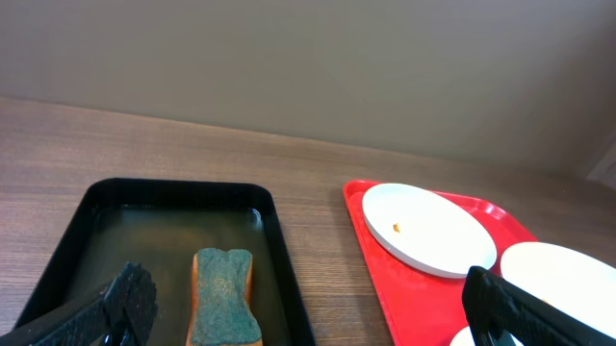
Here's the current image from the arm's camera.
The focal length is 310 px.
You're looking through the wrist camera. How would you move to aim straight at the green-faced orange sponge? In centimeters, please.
left 6.4 centimeters, then down 13.0 centimeters
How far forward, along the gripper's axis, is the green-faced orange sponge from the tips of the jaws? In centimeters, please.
8.6 centimeters
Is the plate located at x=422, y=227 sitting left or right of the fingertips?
right
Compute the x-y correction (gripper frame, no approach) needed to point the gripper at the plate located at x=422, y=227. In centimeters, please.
right 15.8 centimeters, then down 19.2 centimeters
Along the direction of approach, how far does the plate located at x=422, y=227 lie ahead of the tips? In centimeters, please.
29.5 centimeters
